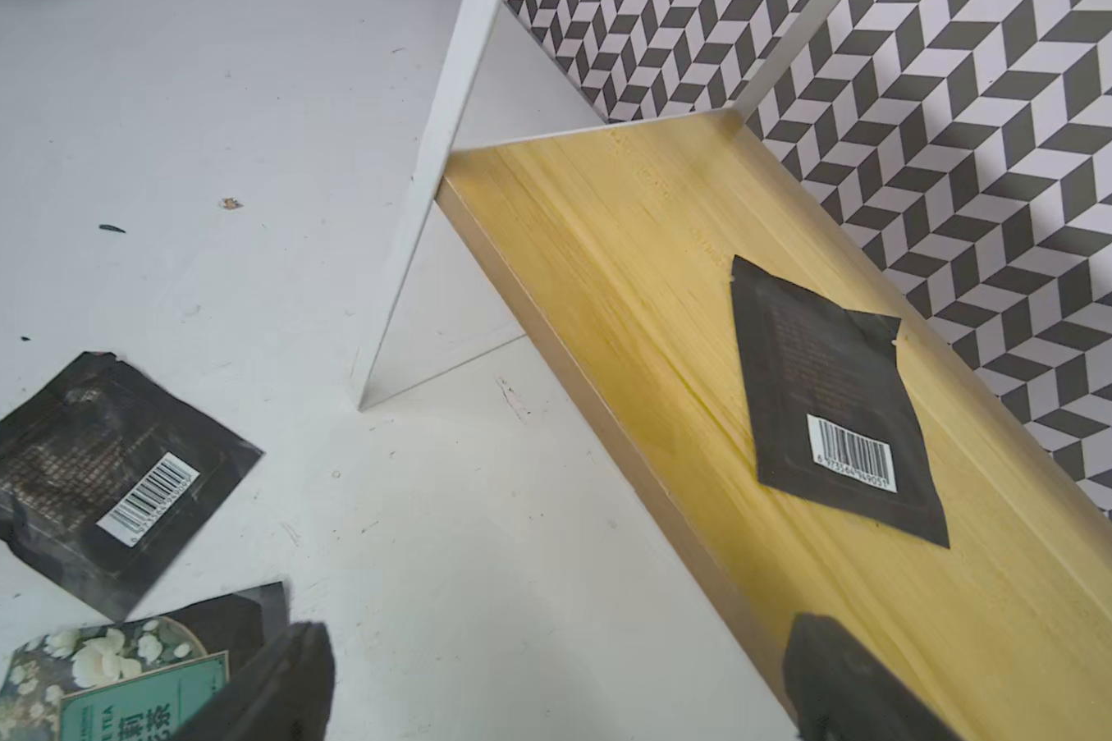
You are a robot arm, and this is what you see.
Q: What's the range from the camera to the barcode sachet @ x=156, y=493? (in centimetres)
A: 24
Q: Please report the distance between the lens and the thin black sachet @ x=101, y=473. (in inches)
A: 9
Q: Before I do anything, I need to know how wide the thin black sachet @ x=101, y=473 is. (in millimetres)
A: 92
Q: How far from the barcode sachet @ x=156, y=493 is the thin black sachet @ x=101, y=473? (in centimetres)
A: 2
